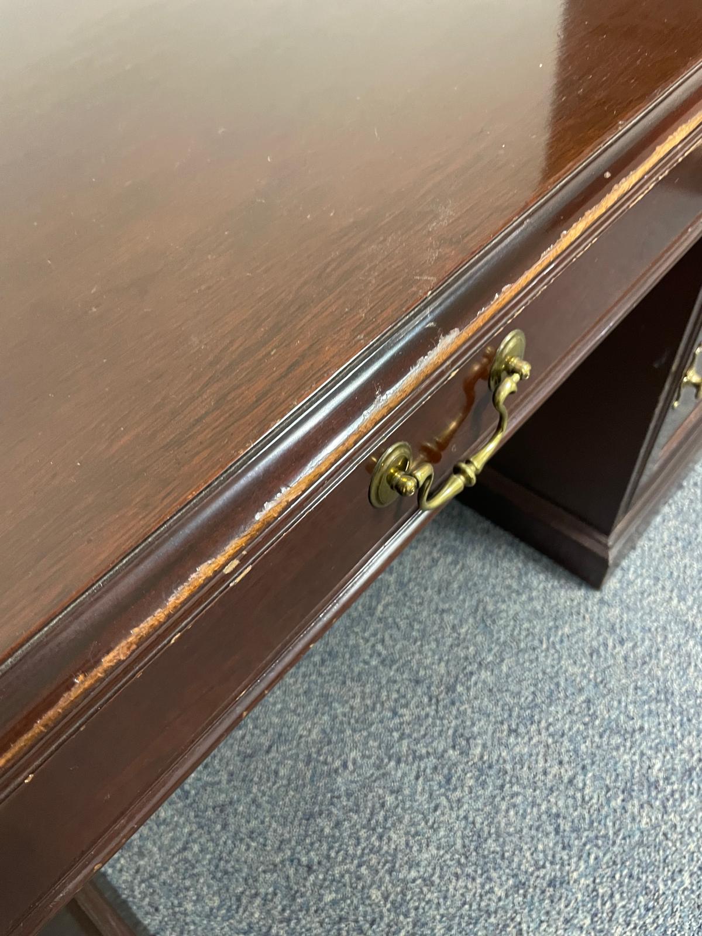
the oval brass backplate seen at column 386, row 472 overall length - 1.3 in
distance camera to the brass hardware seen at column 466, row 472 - 21.6 in
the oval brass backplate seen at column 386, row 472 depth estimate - 19.8 in
